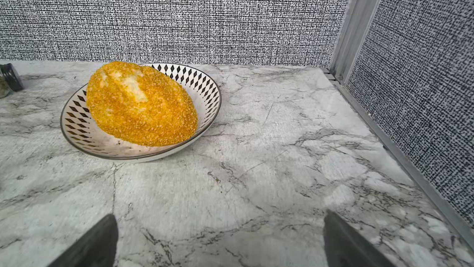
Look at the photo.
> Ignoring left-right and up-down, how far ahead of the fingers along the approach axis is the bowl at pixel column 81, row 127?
0.165 m
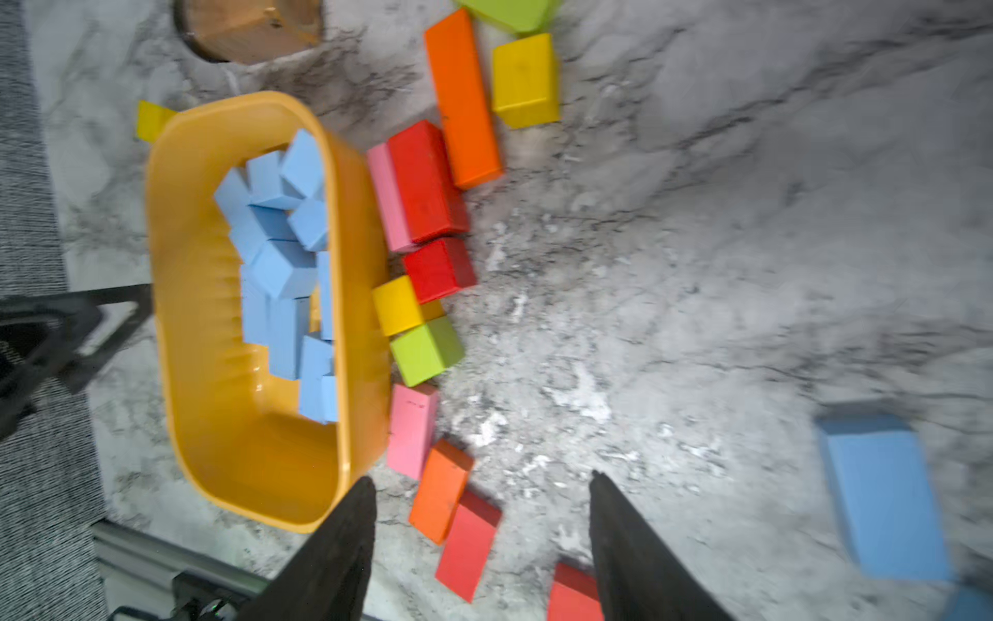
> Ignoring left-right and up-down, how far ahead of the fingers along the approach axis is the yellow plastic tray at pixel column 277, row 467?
0.132 m
